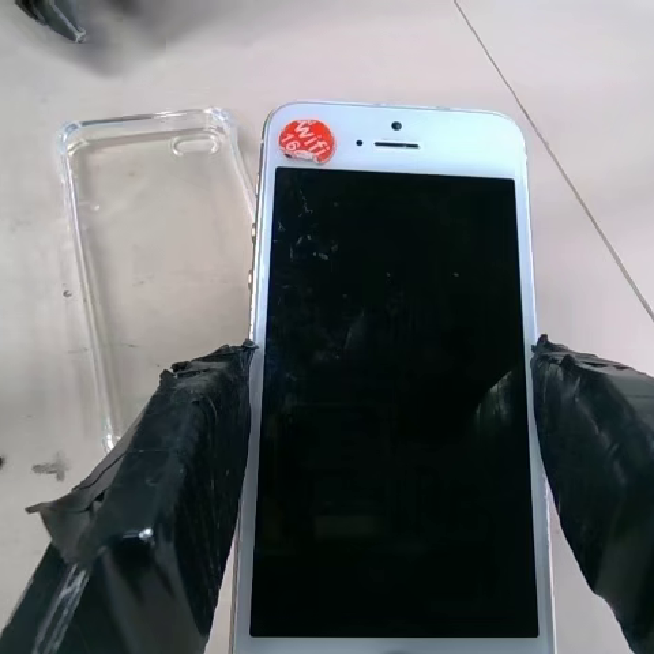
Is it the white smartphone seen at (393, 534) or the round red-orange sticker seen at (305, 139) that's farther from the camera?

round red-orange sticker

